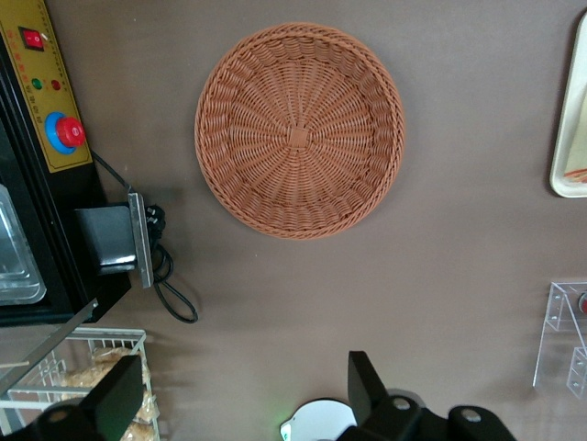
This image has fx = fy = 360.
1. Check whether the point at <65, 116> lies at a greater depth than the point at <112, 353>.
No.
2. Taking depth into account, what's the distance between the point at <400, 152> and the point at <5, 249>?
57.2 centimetres.
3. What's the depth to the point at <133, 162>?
57.5 centimetres.
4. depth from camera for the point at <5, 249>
50.3 centimetres.
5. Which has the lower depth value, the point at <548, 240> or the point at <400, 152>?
The point at <400, 152>.
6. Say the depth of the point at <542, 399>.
67.4 centimetres.
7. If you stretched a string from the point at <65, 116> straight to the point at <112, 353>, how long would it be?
43.9 centimetres.
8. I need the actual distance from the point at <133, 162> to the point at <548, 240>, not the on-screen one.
68.5 centimetres.
